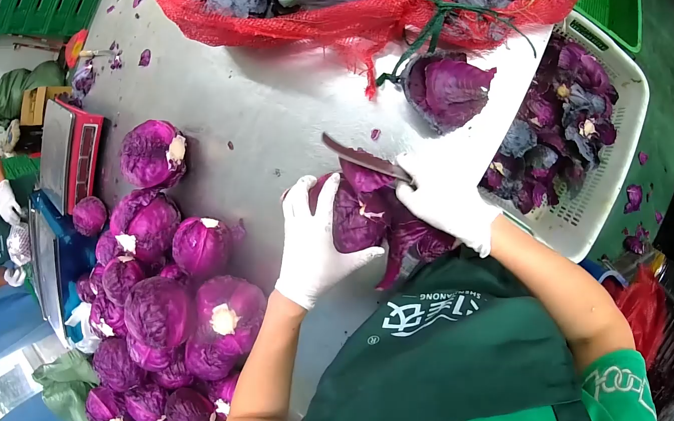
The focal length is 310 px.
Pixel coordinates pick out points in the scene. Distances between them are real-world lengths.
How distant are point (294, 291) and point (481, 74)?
1.210 ft

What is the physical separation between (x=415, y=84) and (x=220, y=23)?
0.867ft

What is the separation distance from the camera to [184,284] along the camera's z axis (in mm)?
490

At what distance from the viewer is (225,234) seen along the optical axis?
496 mm

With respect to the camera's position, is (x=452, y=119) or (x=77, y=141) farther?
(x=77, y=141)

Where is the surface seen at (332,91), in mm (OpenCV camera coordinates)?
(-5, -180, 443)

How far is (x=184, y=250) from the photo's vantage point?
17.68 inches

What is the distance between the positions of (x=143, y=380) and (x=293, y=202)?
1.645ft

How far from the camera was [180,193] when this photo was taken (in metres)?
0.561

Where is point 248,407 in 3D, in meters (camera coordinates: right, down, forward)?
(-0.100, 0.228, 0.295)

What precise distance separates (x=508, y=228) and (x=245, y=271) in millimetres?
429

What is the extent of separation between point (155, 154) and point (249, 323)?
0.316 meters

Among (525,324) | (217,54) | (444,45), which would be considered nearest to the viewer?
(525,324)

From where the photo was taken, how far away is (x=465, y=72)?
1.199ft

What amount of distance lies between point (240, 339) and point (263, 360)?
131mm

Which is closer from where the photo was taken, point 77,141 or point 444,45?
point 444,45

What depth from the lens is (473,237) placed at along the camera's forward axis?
0.302 m

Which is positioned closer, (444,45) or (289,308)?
(289,308)

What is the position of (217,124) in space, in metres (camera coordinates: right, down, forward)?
(-0.205, -0.156, 0.500)

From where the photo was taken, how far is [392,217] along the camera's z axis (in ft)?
1.260

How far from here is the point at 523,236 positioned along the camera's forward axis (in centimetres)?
28.0

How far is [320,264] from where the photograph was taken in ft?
1.115

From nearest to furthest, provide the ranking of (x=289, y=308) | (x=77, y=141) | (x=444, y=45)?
(x=289, y=308) → (x=444, y=45) → (x=77, y=141)
